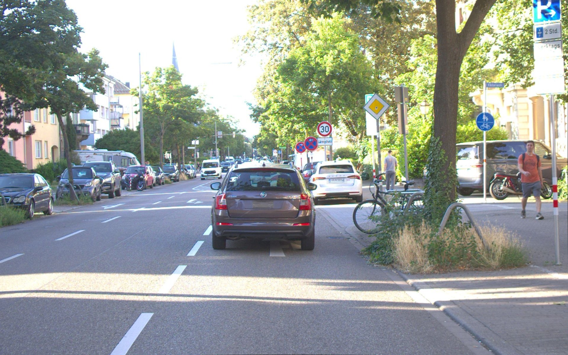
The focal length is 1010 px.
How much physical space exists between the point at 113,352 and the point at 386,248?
888 centimetres

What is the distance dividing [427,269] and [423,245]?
1.82 ft

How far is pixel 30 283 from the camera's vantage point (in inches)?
498

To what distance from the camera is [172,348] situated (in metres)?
8.25

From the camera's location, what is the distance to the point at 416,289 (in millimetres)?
12077

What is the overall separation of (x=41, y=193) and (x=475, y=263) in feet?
67.1

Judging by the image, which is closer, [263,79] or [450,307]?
[450,307]

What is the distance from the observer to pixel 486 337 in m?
8.72

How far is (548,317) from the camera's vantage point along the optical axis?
31.3 feet

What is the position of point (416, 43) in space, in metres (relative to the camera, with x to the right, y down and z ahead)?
(7.94, -7.71, 60.12)

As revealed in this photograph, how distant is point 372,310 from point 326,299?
0.91 meters

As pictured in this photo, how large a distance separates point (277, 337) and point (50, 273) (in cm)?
577

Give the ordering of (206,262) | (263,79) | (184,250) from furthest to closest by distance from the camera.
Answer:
(263,79), (184,250), (206,262)

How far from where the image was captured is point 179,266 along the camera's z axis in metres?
14.4

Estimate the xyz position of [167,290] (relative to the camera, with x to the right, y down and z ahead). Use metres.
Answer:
(-1.34, 1.35, 11.82)

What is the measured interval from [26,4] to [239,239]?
15323mm

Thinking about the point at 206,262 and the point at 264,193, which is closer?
the point at 206,262

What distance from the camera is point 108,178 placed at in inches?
1920

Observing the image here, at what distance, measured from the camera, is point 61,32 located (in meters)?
28.3

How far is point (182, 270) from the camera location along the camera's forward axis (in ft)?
45.8

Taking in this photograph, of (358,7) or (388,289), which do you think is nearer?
(388,289)

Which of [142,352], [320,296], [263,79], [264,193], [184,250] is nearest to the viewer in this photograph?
[142,352]

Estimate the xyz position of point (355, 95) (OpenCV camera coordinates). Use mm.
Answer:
(2788, -2966, 38673)
